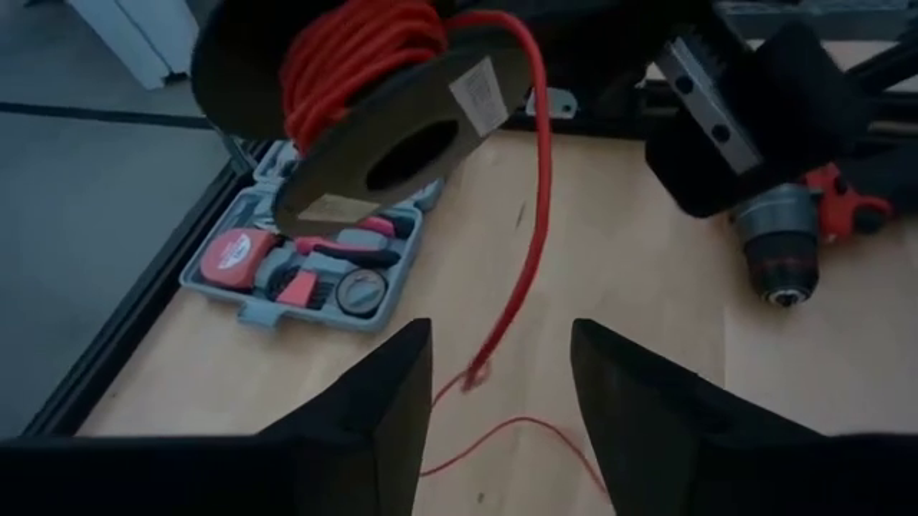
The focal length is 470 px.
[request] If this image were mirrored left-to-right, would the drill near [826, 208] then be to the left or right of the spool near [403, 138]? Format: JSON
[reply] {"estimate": "left"}
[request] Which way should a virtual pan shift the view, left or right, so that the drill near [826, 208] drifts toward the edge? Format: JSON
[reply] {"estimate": "left"}
